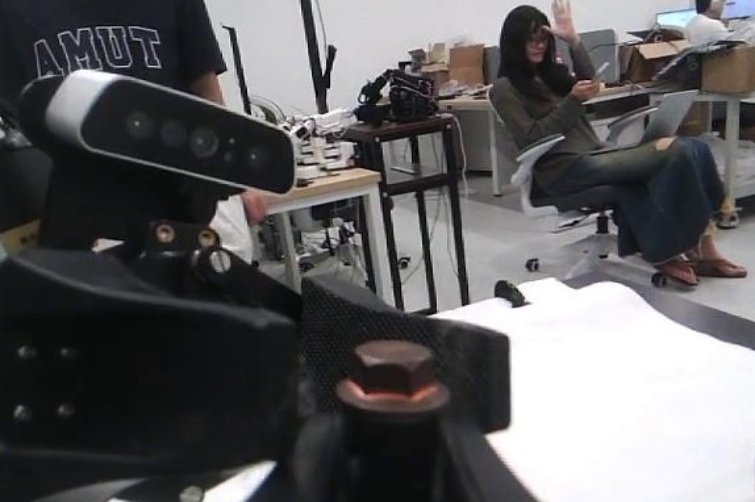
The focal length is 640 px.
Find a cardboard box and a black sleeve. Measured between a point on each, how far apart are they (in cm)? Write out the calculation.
Cardboard box: at (737, 70), depth ~ 288.3 cm
Black sleeve: at (201, 59), depth ~ 145.5 cm
Difference across the image ~ 200.9 cm
Depth difference = 288.3 - 145.5 = 142.8 cm
Straight-line distance = sqrt(difference across the image**2 + depth difference**2) = sqrt(200.9**2 + 142.8**2) = 246.5 cm
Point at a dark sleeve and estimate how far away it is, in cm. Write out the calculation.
Pixel: (526, 126)
Opposite edges: (494, 109), (570, 127)
Size in pixels = sqrt((570 - 494)**2 + (127 - 109)**2) = 78 px
Real size ~ 30.2 cm
Depth = focal length * real size / size in pixels = 640 * 30.2 / 78 = 247.8 cm
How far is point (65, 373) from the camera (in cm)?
13.5
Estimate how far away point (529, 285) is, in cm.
82.7
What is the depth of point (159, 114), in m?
0.20
